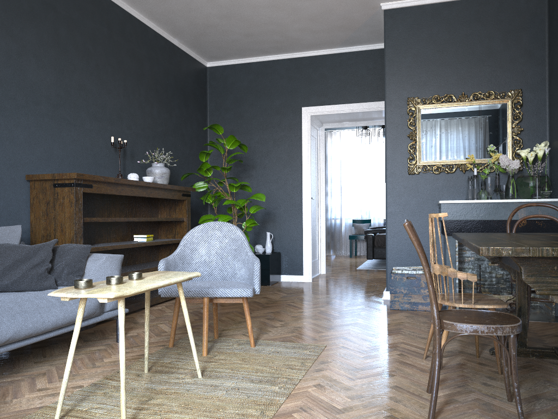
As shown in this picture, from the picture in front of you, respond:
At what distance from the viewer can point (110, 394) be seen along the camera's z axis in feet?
7.50

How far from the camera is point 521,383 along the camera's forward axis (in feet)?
7.87

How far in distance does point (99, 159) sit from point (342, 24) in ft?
9.97

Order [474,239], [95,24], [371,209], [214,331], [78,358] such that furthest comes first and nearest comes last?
[371,209]
[95,24]
[214,331]
[78,358]
[474,239]

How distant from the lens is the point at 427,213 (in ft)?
15.8

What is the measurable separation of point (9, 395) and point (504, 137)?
4.42 meters

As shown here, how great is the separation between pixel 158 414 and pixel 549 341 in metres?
2.57

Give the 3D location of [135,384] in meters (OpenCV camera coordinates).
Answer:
(-0.72, 0.84, 2.42)

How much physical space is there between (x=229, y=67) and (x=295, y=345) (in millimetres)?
4602

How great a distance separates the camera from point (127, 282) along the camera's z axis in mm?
2149

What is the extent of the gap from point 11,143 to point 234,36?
3.11m

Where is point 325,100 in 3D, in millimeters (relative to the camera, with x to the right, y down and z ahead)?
(604, -1516, 6260)

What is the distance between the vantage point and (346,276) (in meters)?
6.87

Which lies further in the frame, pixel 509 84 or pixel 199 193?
pixel 199 193

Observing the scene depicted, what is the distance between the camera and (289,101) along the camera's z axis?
6.40 metres

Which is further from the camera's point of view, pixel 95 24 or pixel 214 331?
pixel 95 24

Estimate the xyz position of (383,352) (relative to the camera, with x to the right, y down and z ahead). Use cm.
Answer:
(64, 83, 296)

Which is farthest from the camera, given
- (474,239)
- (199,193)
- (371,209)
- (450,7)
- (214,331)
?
(371,209)

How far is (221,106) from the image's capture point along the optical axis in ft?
21.9

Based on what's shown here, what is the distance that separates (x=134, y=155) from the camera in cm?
502

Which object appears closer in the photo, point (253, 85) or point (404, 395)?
point (404, 395)

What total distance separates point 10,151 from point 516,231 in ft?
13.2

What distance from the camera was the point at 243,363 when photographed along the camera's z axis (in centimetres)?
275
